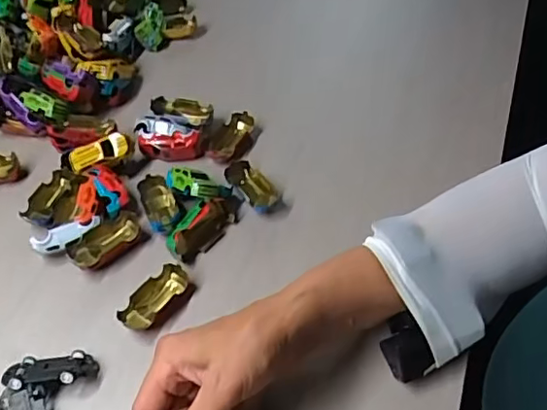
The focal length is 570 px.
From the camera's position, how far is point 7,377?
1.412 feet

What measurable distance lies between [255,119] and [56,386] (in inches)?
12.28

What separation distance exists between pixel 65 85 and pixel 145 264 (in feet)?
0.734

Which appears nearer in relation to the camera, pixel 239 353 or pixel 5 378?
pixel 239 353

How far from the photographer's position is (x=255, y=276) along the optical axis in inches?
19.68

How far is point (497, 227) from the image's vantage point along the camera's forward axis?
1.354ft

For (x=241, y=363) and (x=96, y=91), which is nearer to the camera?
(x=241, y=363)

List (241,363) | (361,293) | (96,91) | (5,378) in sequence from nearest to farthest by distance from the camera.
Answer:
(241,363), (361,293), (5,378), (96,91)

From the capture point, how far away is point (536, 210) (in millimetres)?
412

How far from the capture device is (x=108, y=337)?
1.507ft

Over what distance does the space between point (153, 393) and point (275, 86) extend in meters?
0.527

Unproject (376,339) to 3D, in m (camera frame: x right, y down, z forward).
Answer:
(0.076, 0.100, 0.420)

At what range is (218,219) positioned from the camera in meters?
0.518

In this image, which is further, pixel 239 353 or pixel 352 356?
pixel 352 356

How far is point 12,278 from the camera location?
0.519 metres

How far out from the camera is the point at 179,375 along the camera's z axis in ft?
1.215

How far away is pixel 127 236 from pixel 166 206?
45mm

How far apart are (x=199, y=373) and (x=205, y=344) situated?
0.063ft

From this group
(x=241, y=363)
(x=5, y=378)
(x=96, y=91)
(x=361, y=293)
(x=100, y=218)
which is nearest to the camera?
(x=241, y=363)

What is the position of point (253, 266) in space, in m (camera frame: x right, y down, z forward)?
(-0.018, 0.054, 0.501)

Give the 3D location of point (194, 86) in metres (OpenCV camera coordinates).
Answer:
(-0.099, -0.149, 0.729)

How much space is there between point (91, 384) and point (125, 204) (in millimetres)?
162

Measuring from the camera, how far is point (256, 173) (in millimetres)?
544
